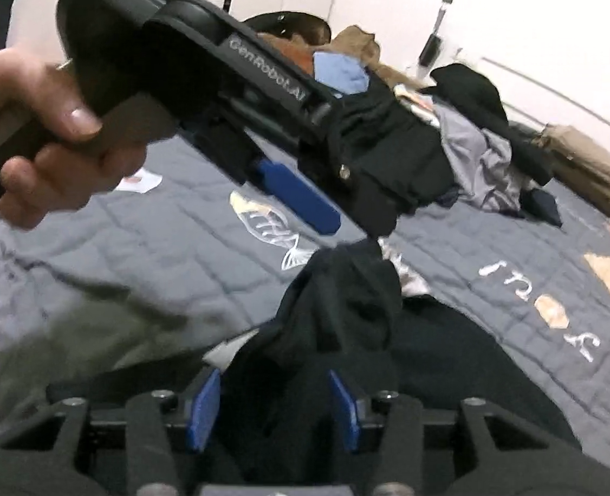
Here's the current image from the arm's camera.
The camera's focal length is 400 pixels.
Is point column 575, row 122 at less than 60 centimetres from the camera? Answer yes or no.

No.

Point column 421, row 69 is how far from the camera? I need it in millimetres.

Depth: 1980 millimetres.

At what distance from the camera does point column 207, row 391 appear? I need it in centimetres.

The camera is 10.0 centimetres from point column 207, row 391.

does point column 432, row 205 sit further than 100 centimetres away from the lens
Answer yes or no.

No.

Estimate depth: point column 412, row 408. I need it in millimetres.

Estimated at 85 millimetres.

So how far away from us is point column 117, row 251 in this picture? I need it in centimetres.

Roughly 33.1 centimetres.

